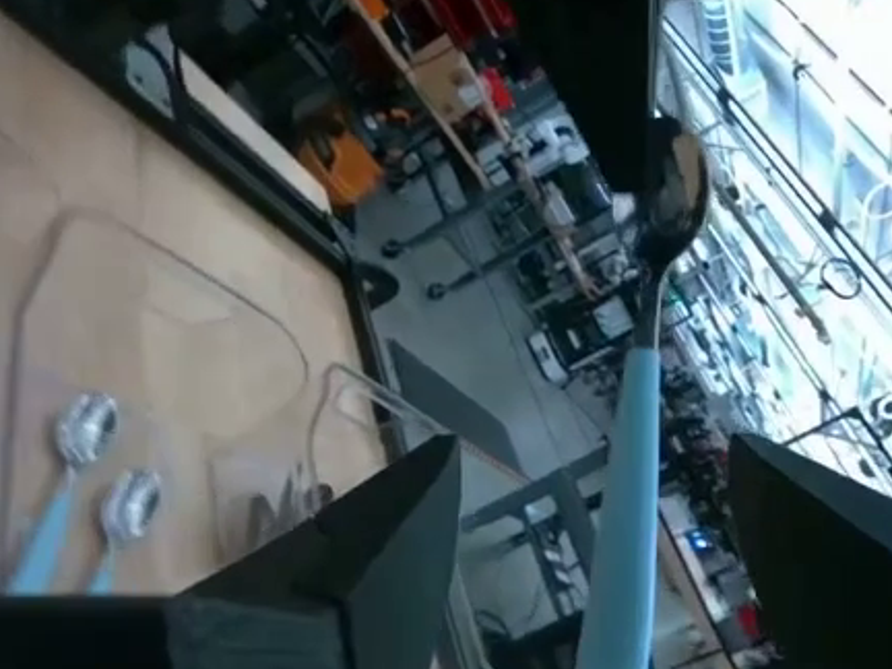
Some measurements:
To line the gripper up with the blue handle located at (x=108, y=556), it needs to move 22.5 centimeters left.
Relative to where the gripper currently aims, the light-blue handle located at (x=50, y=533) lies 24.1 centimeters left and 14.1 centimeters down.
The gripper's remaining advance to be level with the light-blue handle located at (x=50, y=533) is 16.9 centimeters.
To line the gripper up with the blue handle located at (x=108, y=556) in its own frame, it must move 16.4 centimeters down.
Lining my fingers up with the spoon located at (x=91, y=420) takes a sideways move of 24.9 centimeters left.
The blue handle located at (x=108, y=556) lies ahead of the gripper tips, along the gripper axis, by 18.1 centimeters.
Moving straight along its axis, the tool tip reaches the level of the spoon located at (x=91, y=420) after 22.6 centimeters.
